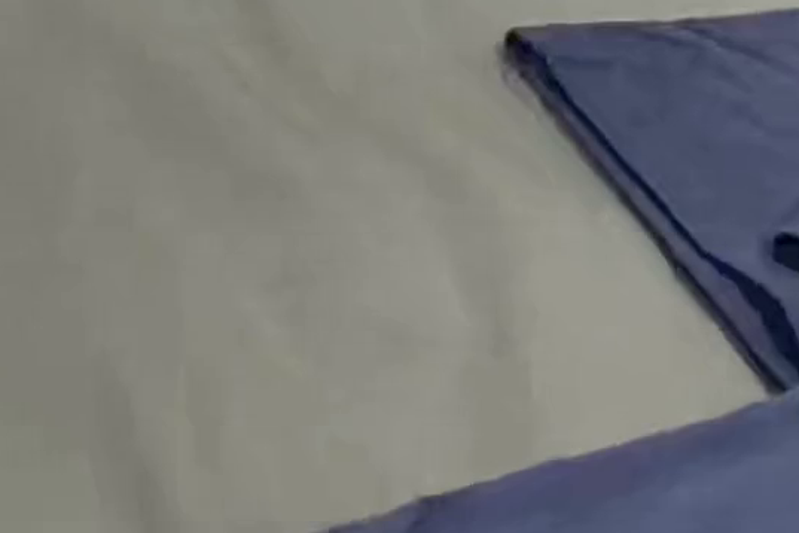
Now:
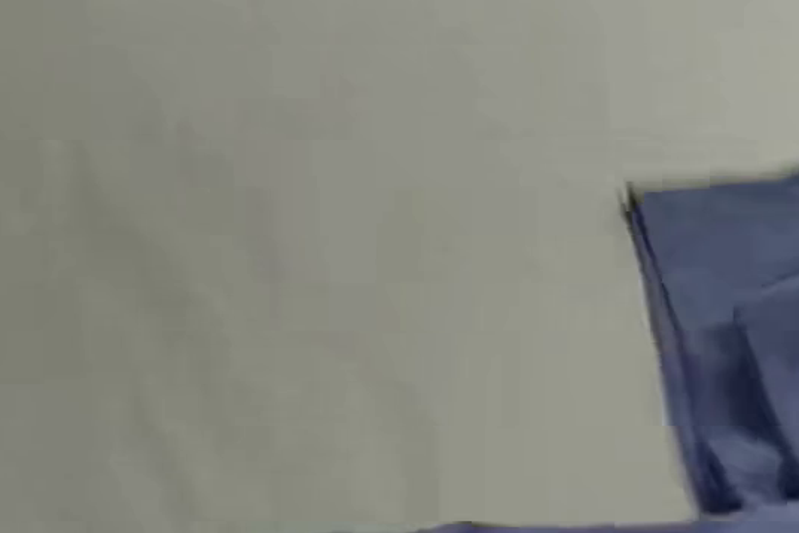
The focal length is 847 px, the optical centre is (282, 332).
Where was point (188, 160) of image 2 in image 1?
out of view
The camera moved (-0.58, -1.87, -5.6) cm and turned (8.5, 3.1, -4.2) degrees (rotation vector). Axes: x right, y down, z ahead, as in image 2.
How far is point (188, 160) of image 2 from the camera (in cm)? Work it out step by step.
Match in image 1: out of view, so can't triangulate
Depth ≈ 30.4 cm
